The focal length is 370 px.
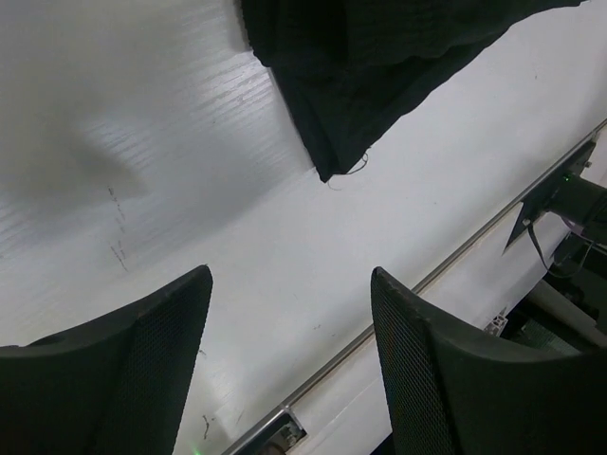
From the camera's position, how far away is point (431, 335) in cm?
8.2

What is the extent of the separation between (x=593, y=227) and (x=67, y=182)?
63.4 centimetres

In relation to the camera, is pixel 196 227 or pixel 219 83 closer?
pixel 219 83

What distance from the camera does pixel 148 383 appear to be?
92mm

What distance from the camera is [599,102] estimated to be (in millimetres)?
509

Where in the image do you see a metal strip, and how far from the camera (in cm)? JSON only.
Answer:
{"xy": [451, 259], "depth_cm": 46.0}

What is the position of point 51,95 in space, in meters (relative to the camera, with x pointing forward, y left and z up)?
(0.123, 0.084, 0.045)

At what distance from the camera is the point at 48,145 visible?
5.10 inches

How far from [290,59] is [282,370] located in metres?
0.272

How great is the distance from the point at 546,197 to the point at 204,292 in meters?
0.591

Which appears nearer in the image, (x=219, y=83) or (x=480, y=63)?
(x=219, y=83)

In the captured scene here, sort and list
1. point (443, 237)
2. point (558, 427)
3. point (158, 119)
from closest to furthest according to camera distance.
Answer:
point (558, 427)
point (158, 119)
point (443, 237)

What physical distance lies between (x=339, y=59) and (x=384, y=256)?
0.734 feet

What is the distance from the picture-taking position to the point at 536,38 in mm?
303

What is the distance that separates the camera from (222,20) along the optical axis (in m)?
0.143

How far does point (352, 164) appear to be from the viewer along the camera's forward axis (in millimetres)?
214

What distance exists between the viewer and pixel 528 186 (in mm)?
510

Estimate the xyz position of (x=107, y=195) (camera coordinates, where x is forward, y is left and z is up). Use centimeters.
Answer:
(15.2, 8.1, 1.5)
